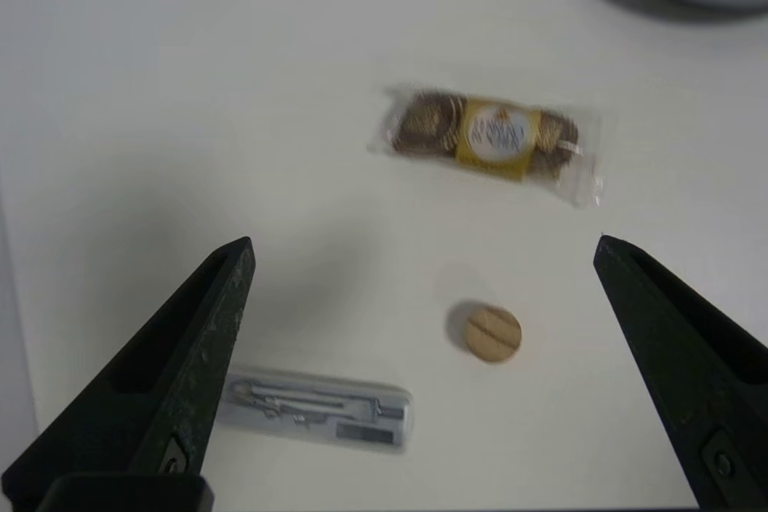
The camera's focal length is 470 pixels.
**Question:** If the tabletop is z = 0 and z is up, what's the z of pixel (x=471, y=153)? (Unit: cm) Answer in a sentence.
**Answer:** It's 2.3 centimeters up.

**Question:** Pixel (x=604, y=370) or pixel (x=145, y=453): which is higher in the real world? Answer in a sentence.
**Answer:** It's pixel (x=145, y=453).

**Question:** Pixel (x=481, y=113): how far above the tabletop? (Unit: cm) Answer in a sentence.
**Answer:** Its height is 3.3 centimeters.

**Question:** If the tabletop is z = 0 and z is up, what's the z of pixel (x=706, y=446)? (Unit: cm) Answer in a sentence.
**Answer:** It's 20.4 centimeters up.

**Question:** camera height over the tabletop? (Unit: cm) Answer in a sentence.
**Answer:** The camera is at 29.4 centimeters.

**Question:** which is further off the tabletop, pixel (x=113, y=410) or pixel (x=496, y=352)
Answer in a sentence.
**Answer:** Pixel (x=113, y=410) is higher.

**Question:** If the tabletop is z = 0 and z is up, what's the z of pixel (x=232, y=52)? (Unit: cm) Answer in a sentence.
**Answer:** It's 0.0 centimeters up.

